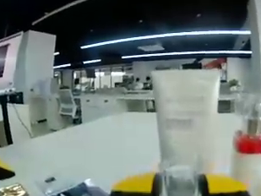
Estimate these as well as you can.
How much farther off is the surface at (174, 26) than the surface at (256, 144)? Reply in plain English.
Something like 3.97 meters.
If you measured from the camera, would the surface at (99, 148) or the surface at (51, 18) be closer? Reply in plain English.
It's the surface at (99, 148).
What's the distance to the tall white tube at (185, 119) from the camera position? Reply in plain English.
The tall white tube at (185, 119) sits about 0.14 meters away.
Give me the depth of the surface at (144, 100). Reply in plain English.
Depth: 3.11 meters.
How far into the scene is the surface at (108, 33), counting from the camera? Reply in plain English.
About 4.58 meters.
What is the depth value of the surface at (213, 27)? Reply in plain English.
3.81 meters.
